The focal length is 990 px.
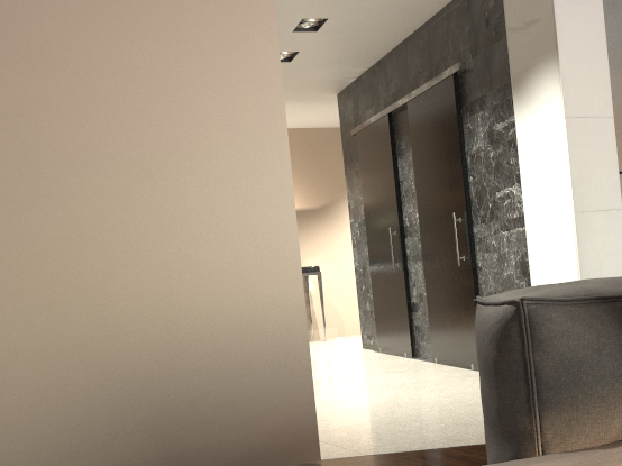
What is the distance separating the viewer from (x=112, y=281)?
3956 millimetres

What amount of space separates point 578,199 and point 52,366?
9.16 feet

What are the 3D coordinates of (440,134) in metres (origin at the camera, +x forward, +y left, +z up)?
(6.92, -0.91, 0.70)

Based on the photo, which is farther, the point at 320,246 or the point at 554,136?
the point at 320,246

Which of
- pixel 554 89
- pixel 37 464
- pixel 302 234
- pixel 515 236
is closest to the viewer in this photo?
pixel 37 464

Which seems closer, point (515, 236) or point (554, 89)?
point (554, 89)

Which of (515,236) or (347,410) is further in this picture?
(515,236)

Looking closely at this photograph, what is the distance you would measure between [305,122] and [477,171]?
5.26 meters

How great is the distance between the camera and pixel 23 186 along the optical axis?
12.8 ft

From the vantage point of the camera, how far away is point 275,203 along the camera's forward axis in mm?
4101

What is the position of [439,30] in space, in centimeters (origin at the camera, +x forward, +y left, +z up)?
(689, -90, 141)

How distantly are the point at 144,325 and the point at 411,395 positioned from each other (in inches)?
87.8

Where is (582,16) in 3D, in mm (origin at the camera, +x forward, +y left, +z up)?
(5256, -1465, 1179)

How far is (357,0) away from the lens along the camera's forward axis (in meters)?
6.49

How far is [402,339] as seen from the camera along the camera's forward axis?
27.0 feet

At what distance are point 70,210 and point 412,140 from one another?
4.01 meters

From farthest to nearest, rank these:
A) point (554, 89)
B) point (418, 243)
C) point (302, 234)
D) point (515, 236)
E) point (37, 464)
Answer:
point (302, 234)
point (418, 243)
point (515, 236)
point (554, 89)
point (37, 464)

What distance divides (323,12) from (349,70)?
1.95 m

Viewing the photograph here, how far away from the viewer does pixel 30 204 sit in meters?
3.92

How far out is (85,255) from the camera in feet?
12.9

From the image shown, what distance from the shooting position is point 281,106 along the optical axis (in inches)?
163

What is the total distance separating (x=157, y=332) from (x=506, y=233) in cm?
275

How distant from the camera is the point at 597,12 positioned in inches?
209
